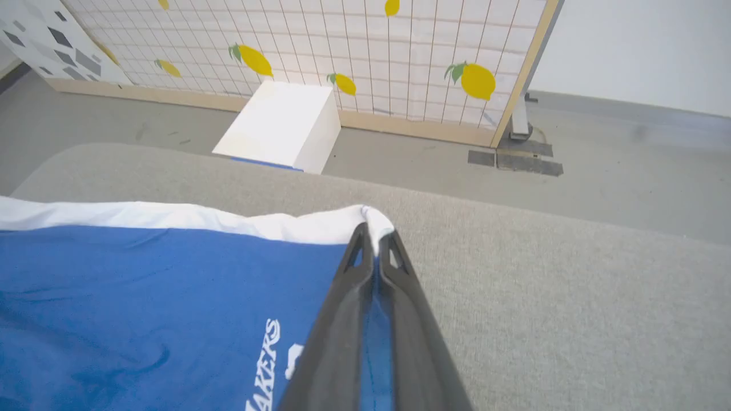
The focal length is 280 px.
When you look at this picture and think about how far things are from the camera, which would you say is nearer, the point at (271, 81) or the point at (155, 151)? Tell me briefly.
the point at (155, 151)

If you measured from the camera, would the point at (220, 96) or the point at (480, 351) be closer? Answer in a sentence.
The point at (480, 351) is closer to the camera.

Farther one, the point at (311, 131) or the point at (97, 91)? Answer in a sentence.
That would be the point at (97, 91).

Depth estimate for the point at (157, 211), please. No need to be exact. Answer in a sentence.
It's 0.21m away.

